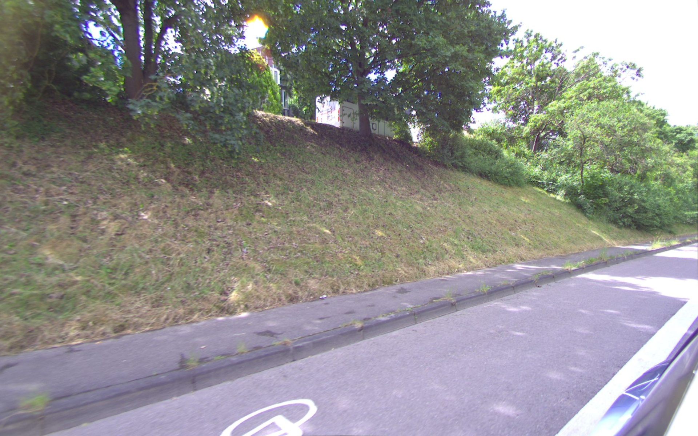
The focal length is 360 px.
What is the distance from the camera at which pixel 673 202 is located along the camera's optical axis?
26.0m

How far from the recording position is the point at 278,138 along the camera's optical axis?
43.0 feet

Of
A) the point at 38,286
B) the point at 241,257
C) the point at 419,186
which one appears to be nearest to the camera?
the point at 38,286

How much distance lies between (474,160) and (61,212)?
19.9m

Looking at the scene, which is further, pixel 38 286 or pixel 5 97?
pixel 5 97

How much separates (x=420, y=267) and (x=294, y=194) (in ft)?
12.2

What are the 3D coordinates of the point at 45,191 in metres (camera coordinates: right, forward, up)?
(-5.08, 6.15, 0.37)

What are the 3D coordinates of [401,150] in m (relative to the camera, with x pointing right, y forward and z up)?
(2.96, 18.50, 3.11)

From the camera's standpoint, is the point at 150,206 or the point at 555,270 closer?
the point at 150,206

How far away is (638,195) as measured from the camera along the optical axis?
20368 mm

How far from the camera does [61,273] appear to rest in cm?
453

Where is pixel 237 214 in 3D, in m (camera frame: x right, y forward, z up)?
(-2.19, 7.42, -0.01)

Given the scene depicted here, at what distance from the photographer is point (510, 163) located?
854 inches

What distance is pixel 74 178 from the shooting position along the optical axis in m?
6.76

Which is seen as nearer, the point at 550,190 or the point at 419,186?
the point at 419,186

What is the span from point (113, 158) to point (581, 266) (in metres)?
11.6

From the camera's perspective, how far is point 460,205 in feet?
43.4

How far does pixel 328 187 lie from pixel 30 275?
728cm

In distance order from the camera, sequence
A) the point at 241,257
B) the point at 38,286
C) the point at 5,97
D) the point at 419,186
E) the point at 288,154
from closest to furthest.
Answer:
the point at 38,286 < the point at 241,257 < the point at 5,97 < the point at 288,154 < the point at 419,186

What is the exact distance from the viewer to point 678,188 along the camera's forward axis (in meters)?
28.8

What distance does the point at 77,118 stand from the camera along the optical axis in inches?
349

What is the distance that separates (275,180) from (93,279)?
18.5 feet

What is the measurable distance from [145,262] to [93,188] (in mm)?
2580
